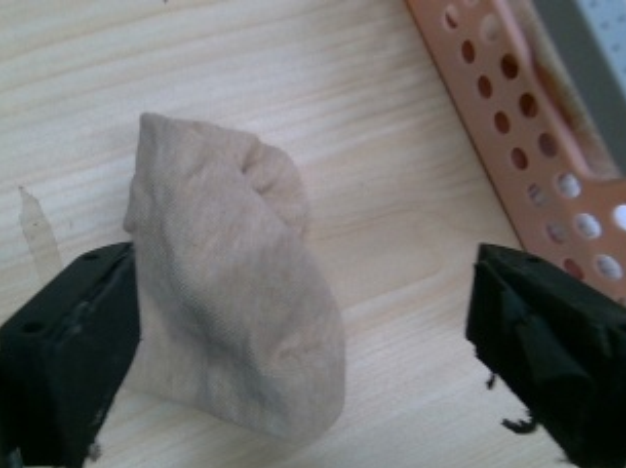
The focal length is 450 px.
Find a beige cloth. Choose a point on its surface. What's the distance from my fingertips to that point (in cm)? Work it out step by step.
Where the fingertips would meet: at (304, 276), depth ≈ 11.4 cm
Beige cloth: at (241, 354), depth ≈ 13.0 cm
Ahead = object depth - fingertip depth = 13.0 - 11.4 = 1.6 cm
Right of the fingertips ≈ -1.7 cm
Down from the fingertips ≈ 2.4 cm
Total distance = sqrt(ahead^2 + right^2 + down^2) = sqrt(1.6^2 + (-1.7)^2 + 2.4^2) = 3.3 cm
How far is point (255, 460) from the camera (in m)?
0.165
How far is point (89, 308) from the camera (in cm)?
7.5
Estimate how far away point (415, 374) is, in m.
0.175
